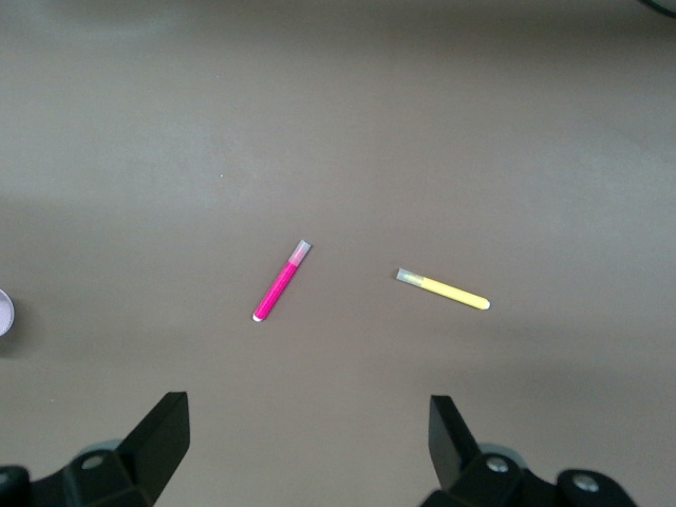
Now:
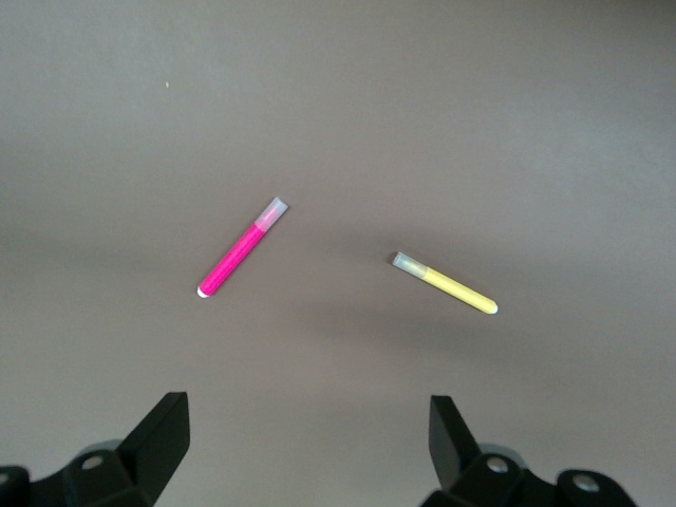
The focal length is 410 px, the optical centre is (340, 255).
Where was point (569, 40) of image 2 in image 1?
[496, 95]
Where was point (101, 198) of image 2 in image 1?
[184, 257]
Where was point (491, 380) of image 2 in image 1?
[500, 369]
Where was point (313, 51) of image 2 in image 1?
[314, 137]
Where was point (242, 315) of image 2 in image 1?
[287, 333]
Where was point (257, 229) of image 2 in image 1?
[290, 265]
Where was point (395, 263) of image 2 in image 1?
[397, 277]
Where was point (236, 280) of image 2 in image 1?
[280, 306]
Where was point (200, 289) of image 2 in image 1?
[254, 315]
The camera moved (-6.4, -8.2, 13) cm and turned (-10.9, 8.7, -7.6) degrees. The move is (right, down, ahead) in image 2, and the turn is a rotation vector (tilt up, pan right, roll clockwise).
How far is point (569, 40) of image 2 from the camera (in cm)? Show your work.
Match in image 1: (496, 95)
Lens distortion: small
Corrected for the turn = (496, 95) rotated by (10.9, -8.7, 7.6) degrees = (464, 28)
Parallax in x = 464 − 569 = -105 px
Pixels from centre = 464 − 340 = 124 px
Depth = (focal length × move right − pixels from centre × move ahead) / parallax = (410 × (-6.4) − 124 × 13) / (-105) = (-2624 − 1612) / (-105) = -4236 / (-105) = 40.3 cm
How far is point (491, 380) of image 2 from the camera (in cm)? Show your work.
Match in image 1: (500, 369)
Lens distortion: small
Corrected for the turn = (500, 369) rotated by (10.9, -8.7, 7.6) degrees = (417, 300)
Parallax in y = 300 − 380 = -80 px
Pixels from centre = 300 − 255 = 45 px
Depth = (focal length × move down − pixels from centre × move ahead) / parallax = (410 × (-8.2) − 45 × 13) / (-80) = (-3362 − 585) / (-80) = -3947 / (-80) = 49.3 cm
